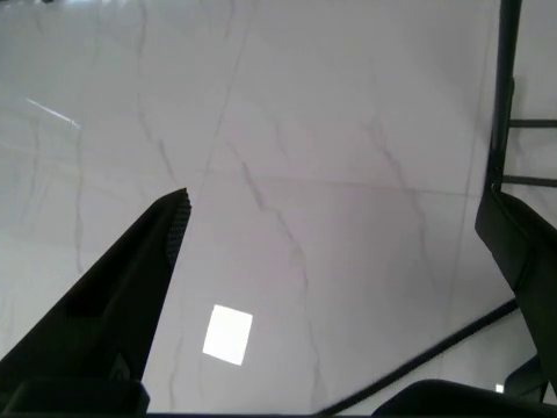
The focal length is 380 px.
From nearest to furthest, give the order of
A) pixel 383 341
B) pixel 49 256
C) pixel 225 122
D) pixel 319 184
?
1. pixel 383 341
2. pixel 319 184
3. pixel 225 122
4. pixel 49 256

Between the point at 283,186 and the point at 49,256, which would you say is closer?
the point at 283,186

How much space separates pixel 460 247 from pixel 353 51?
0.653 meters

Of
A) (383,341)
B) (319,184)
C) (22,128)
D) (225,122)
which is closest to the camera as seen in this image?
(383,341)

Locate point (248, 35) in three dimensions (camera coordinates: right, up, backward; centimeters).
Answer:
(-10.1, 60.3, -131.7)

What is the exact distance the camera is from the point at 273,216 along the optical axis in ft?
3.505

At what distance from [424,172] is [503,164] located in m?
0.177

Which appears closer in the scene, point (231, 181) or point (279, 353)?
point (279, 353)

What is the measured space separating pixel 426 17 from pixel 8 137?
1771 millimetres

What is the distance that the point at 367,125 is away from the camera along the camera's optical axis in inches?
40.35

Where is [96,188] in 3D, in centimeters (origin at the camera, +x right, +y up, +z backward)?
(-65.2, 7.3, -140.0)

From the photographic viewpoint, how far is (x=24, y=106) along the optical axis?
1.749 metres

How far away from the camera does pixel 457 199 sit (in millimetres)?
869

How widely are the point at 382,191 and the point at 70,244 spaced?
1.102 metres

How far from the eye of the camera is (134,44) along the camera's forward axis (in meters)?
1.567

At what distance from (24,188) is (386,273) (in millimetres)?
1472

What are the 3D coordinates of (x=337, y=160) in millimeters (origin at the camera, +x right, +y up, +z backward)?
(162, 132, -1033)

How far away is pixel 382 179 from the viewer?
0.963 meters

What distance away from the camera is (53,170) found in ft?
5.024

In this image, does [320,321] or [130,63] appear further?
[130,63]

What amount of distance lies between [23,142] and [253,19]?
112.4 centimetres

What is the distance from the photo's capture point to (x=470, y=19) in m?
0.982

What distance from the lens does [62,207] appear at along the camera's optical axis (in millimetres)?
1449
